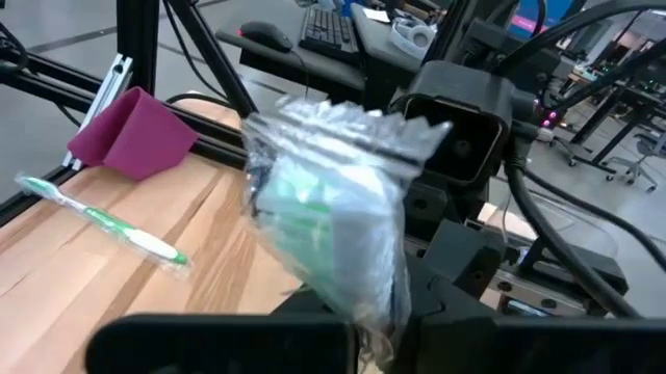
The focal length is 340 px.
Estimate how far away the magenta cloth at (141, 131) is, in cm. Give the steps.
Real span ≈ 9.6 cm
Endpoints: (111, 167), (163, 105)
Span in pixels = √((163 − 111)² + (167 − 105)²) = 81 px
Distance from the camera = focal length × real span / span in pixels = 340 × 9.6 / 81 = 40.3 cm
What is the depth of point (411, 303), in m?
0.06
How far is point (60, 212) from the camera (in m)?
0.35
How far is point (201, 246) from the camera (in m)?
0.38
